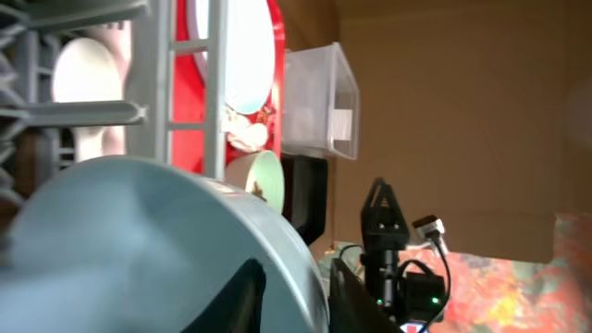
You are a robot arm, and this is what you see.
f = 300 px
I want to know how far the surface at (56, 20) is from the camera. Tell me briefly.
Estimated at 15.7 centimetres.
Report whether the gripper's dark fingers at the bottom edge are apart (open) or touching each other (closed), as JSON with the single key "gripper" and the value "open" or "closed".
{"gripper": "open"}
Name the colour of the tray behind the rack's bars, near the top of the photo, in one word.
Red
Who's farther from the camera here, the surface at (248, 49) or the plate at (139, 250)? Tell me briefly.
I think the surface at (248, 49).
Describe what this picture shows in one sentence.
A close-up view from a gripper shows a large grey-blue dish by a grey rack holding white utensils, with a red tray, other dishes, a clear tub and a black robot arm beyond.
